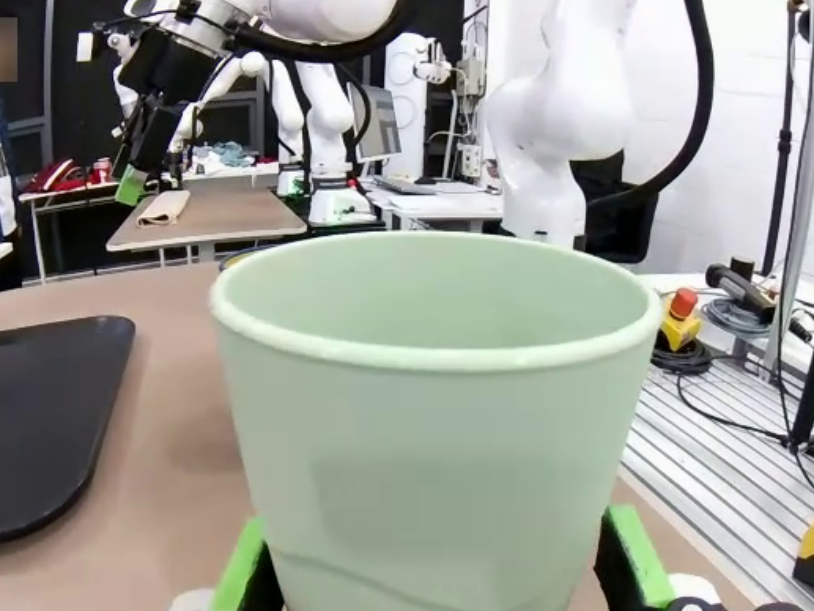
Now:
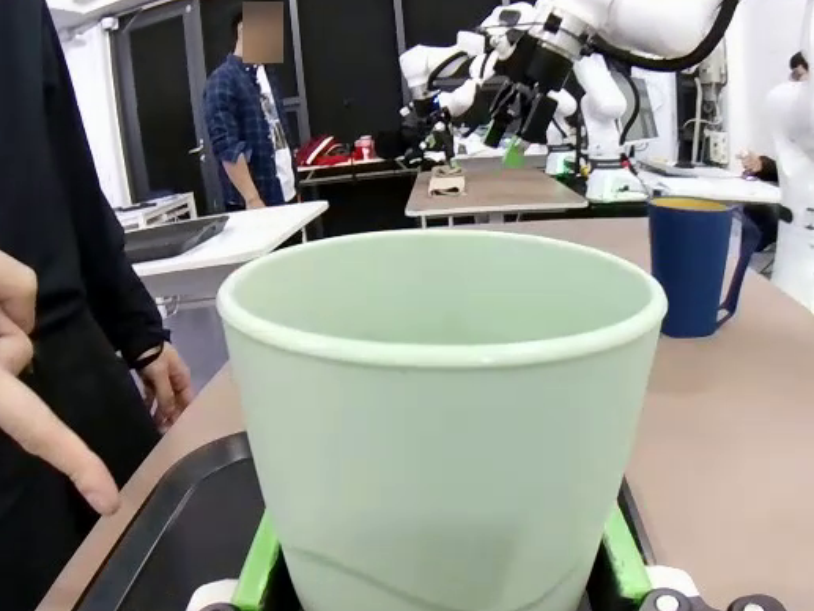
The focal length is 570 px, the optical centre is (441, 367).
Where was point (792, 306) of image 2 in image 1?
hidden
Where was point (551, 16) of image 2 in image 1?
[185, 0]
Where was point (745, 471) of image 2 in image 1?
out of view
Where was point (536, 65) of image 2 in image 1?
[164, 68]
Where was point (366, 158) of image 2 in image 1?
[102, 181]
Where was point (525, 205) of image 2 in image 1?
[239, 232]
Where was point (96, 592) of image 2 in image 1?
out of view
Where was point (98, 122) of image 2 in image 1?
out of view
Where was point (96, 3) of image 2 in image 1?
out of view
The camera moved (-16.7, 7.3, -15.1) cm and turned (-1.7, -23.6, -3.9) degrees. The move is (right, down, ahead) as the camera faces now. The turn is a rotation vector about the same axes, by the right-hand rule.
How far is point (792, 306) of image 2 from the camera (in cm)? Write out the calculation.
Same point in image 1: hidden, so can't triangulate
Depth by eye ~ 52.7 cm
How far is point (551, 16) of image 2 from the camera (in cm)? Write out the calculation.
Same point in image 1: (185, 0)
Lens distortion: too large to triangulate
Depth by eye ~ 61.2 cm
